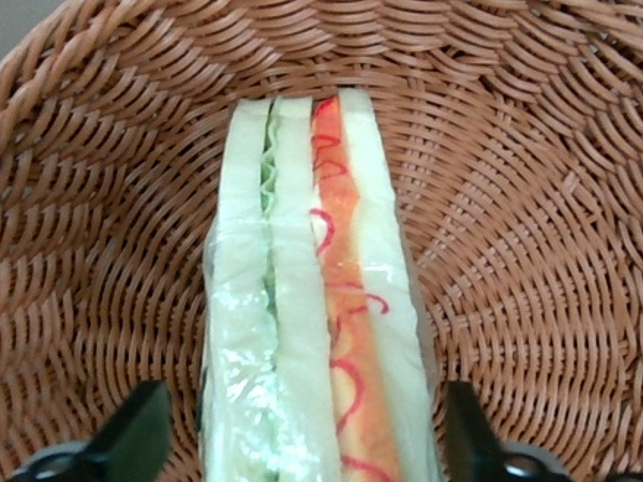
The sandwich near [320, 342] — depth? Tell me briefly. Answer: 5.2 inches, roughly.
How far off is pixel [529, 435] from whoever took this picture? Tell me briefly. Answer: That's 8.9 inches.
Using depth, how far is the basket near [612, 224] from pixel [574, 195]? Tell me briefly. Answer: Close to 0.7 inches.
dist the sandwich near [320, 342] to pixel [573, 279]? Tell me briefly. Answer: Best guess: 5.1 inches.
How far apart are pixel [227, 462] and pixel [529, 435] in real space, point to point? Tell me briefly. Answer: Estimated: 6.1 inches.
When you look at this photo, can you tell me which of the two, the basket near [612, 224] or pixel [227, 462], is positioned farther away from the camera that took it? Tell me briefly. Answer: The basket near [612, 224] is farther.
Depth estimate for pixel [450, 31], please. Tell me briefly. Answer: 7.4 inches.
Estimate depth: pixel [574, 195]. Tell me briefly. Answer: Maybe 8.4 inches.
